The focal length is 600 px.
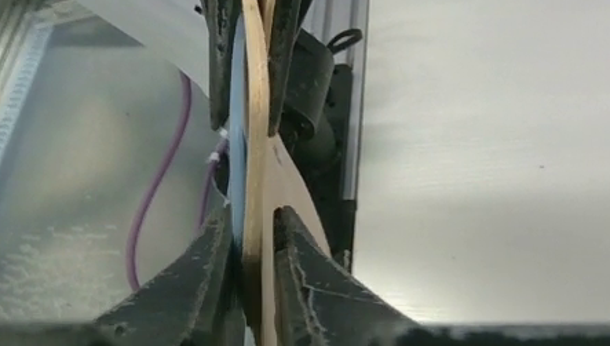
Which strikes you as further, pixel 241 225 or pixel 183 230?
pixel 183 230

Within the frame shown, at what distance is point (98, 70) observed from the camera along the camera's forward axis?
74.4 centimetres

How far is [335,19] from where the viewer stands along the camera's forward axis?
64.2 centimetres

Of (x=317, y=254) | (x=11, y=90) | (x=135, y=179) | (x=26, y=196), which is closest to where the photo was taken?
(x=317, y=254)

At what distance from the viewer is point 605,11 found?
538mm

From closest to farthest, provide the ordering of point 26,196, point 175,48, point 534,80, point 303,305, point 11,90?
point 303,305, point 175,48, point 534,80, point 26,196, point 11,90

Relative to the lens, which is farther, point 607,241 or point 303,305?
point 607,241

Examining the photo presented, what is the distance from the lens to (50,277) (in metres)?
0.608

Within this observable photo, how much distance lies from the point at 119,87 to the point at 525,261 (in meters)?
0.497

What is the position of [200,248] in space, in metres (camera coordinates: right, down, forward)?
(-0.020, 0.014, 0.111)

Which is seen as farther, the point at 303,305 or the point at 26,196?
the point at 26,196

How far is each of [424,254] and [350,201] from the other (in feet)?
0.265

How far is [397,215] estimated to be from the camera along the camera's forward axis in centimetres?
51.4

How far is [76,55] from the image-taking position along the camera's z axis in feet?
2.546

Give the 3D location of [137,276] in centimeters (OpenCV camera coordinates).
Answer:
(-16.4, 10.0, 57.2)

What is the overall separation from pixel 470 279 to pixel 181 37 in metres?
0.282

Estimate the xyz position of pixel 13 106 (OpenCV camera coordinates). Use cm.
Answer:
(-39.4, -8.9, 77.0)

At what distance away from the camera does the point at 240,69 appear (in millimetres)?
133

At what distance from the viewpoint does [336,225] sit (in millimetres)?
524

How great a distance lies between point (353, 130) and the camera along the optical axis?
566 millimetres

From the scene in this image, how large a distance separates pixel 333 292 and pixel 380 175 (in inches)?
17.76

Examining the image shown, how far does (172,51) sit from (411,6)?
29.8cm

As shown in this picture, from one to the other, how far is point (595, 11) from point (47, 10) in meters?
0.723
